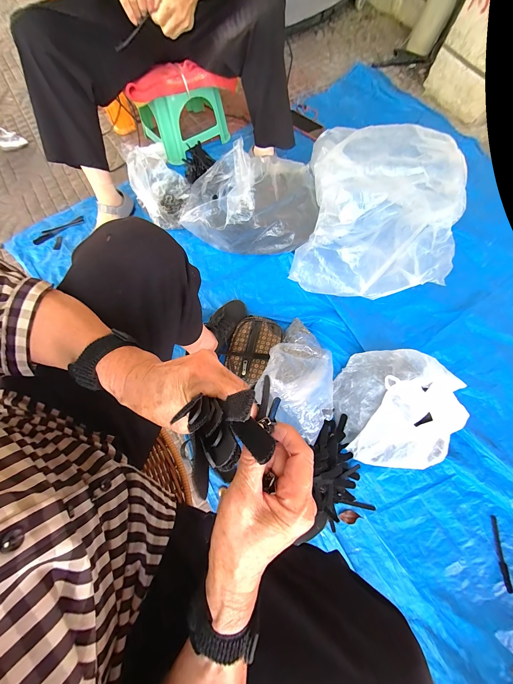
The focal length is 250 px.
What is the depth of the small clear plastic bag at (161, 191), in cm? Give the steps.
Endpoints: (129, 151), (181, 228)
Actual size ≈ 31.2 cm
Size in pixels = √((181 - 129)² + (228 - 151)²) = 93 px
Depth = focal length × actual size / size in pixels = 250 × 31.2 / 93 = 83.9 cm
